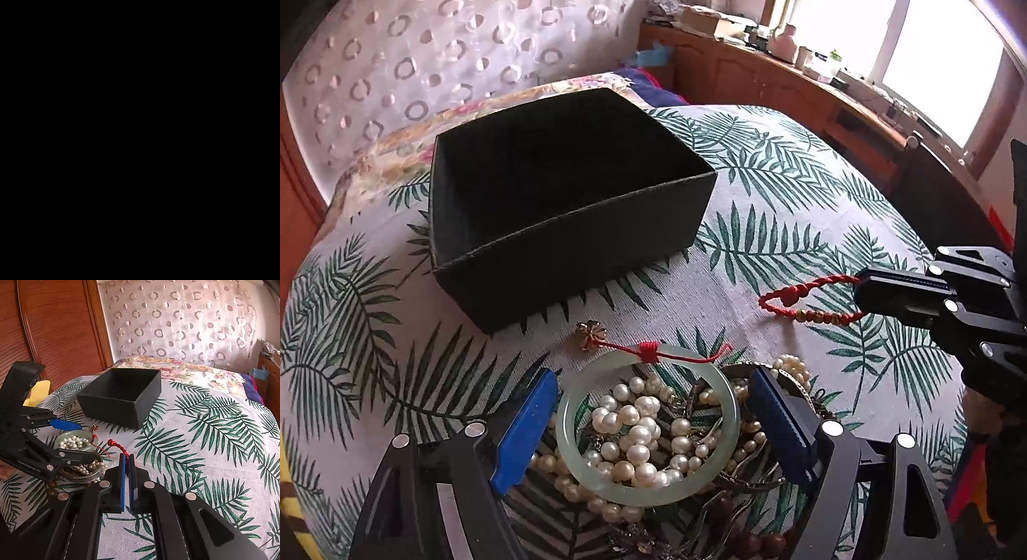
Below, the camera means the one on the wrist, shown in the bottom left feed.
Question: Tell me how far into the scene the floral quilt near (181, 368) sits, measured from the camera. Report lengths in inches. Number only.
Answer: 45.4

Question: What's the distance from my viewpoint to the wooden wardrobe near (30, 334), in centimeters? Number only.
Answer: 50.7

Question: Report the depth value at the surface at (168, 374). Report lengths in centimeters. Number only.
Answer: 106.3

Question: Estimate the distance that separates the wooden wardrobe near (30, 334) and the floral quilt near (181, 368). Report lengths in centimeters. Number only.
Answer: 128.1

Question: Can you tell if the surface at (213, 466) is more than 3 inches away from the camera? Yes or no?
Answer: yes

